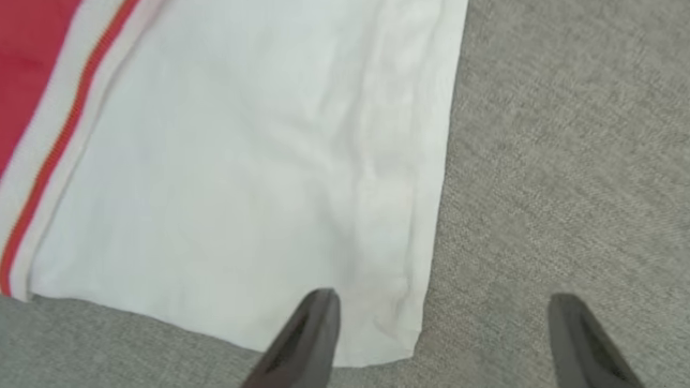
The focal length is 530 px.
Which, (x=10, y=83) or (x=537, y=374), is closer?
(x=537, y=374)

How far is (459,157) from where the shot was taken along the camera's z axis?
0.15m

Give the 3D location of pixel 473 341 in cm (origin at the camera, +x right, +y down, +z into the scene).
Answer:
(3.8, 4.4, 15.0)

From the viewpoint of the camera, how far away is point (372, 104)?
0.493 ft

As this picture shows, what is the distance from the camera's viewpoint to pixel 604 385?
75 mm

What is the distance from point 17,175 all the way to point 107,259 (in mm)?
36

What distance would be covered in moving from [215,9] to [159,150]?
1.70 inches

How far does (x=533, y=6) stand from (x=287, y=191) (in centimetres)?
8.7

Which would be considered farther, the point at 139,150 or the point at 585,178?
the point at 139,150

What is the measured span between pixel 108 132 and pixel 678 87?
0.17 metres

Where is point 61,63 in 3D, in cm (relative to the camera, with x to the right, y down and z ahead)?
(-8.0, -3.7, 16.8)

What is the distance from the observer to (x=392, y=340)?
152mm

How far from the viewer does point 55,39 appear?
0.548 feet

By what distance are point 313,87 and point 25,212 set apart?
0.10 m

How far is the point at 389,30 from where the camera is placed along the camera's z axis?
149 millimetres

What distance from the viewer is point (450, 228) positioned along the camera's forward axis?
15.0cm

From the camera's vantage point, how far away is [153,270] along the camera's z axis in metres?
0.17

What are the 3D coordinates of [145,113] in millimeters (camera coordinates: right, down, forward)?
(-57, -23, 164)

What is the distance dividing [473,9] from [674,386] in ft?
0.41

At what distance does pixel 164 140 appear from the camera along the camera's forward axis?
0.536 feet

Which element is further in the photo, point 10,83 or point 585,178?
point 10,83
